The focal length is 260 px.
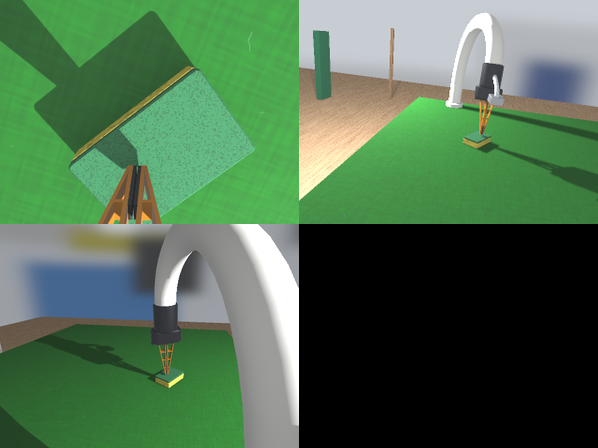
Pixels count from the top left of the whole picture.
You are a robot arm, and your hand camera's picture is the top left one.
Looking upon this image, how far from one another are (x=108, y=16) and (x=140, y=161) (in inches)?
3.36

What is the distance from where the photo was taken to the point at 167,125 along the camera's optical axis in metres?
0.142

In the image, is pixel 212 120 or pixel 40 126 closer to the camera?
pixel 212 120

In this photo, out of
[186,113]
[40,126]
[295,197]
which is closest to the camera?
[186,113]

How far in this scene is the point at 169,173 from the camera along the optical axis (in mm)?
148

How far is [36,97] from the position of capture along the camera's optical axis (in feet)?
0.521

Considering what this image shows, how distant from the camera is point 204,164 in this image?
0.485ft

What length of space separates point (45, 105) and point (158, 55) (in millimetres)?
76

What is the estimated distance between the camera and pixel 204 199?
181 mm

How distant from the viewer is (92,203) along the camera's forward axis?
0.177m

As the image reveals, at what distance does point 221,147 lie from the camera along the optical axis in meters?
0.146

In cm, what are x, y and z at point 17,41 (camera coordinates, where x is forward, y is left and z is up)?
(15.1, 7.6, 4.1)

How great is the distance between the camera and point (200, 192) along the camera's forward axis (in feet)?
0.589

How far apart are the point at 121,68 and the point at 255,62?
0.272 feet

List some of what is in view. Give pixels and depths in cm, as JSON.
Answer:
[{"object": "sponge", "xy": [166, 143], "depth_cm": 14.4}]

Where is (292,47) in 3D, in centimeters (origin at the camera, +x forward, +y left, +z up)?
(16.0, -8.8, 4.0)

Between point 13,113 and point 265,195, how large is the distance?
0.579 feet

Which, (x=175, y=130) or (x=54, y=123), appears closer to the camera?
(x=175, y=130)
